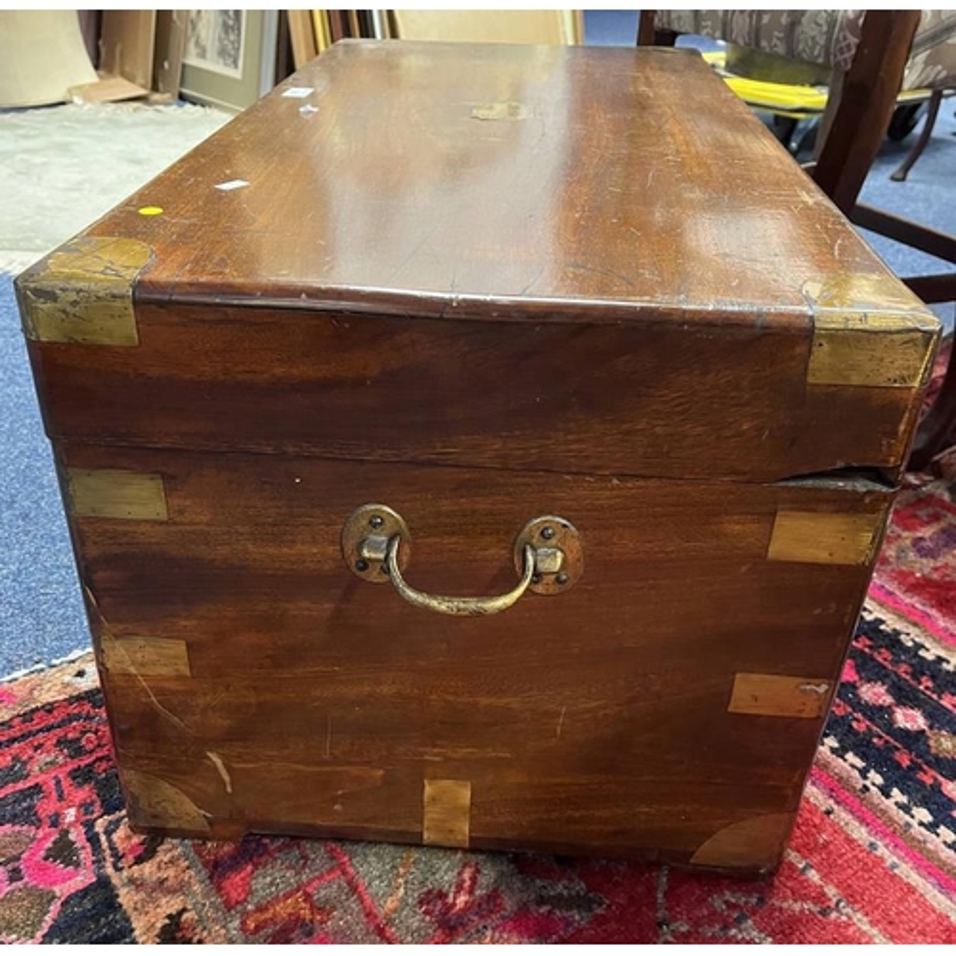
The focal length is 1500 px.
Checking the chair leg near (922, 138) against the brass strap plate near (85, 293), the farther from the camera turns out to be the chair leg.
